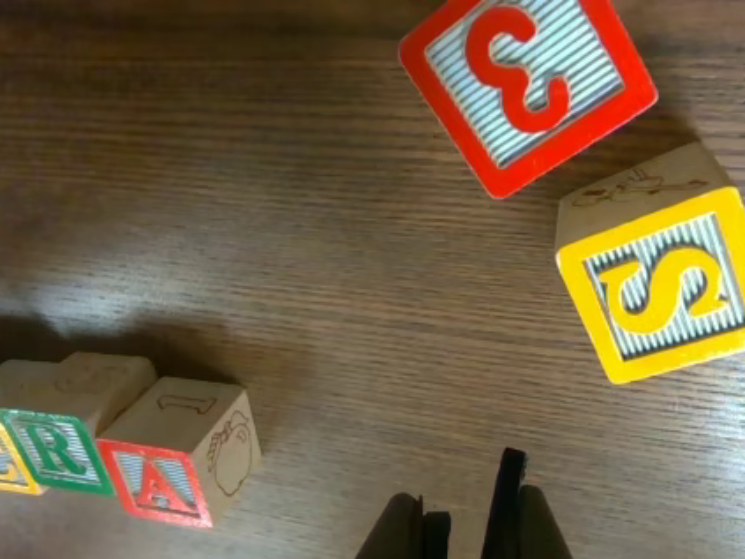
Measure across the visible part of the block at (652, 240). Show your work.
True size: about 4.0 cm
Opposite edges: (629, 170), (693, 364)
Size in pixels = sqrt((693 - 629)^2 + (364 - 170)^2) = 204 px
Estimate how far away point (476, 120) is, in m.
0.093
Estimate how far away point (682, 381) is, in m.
0.141
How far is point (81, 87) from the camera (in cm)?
13.9
